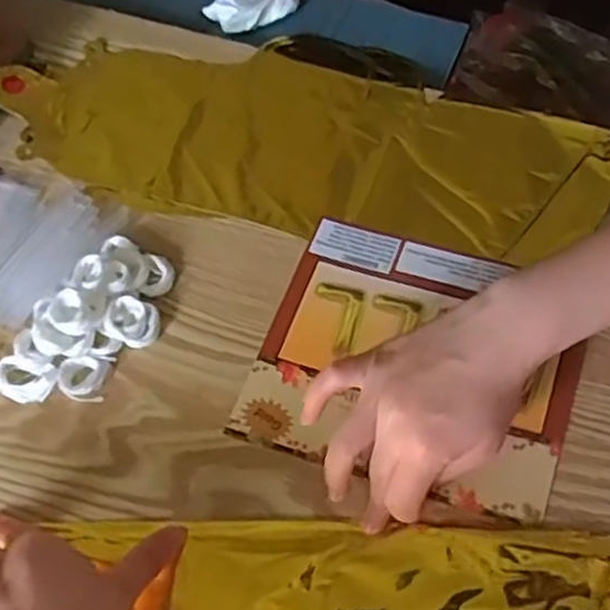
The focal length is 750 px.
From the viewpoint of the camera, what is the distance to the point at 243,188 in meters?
0.550

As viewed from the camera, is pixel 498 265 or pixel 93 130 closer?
pixel 498 265

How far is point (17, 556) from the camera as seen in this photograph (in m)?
0.385

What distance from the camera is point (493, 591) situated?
398 millimetres

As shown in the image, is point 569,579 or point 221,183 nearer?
point 569,579

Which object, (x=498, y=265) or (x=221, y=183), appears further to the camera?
(x=221, y=183)

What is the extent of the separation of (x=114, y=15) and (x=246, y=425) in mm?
384

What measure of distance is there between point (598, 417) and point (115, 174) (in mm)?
378

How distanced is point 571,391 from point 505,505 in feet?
0.263

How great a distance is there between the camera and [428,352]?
0.387 meters

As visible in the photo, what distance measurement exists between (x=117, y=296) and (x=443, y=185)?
23.2cm

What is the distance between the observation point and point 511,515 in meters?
0.416

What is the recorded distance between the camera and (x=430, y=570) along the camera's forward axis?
40.9cm

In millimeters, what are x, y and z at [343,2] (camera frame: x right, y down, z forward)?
(35, -262, 651)

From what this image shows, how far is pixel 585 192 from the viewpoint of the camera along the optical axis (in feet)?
1.686

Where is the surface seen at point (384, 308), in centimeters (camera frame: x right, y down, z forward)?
(5.3, 0.2, 48.8)

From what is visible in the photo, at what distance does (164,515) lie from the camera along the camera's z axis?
0.447 metres

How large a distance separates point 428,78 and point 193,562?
1.321ft

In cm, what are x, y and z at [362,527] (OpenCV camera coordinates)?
(3.4, 12.5, 42.5)

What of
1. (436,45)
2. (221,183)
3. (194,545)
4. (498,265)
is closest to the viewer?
(194,545)

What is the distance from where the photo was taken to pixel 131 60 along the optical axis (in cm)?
62.2

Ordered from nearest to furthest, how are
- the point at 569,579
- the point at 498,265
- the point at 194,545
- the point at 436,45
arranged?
the point at 569,579, the point at 194,545, the point at 498,265, the point at 436,45

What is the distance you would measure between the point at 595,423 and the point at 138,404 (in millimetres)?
279
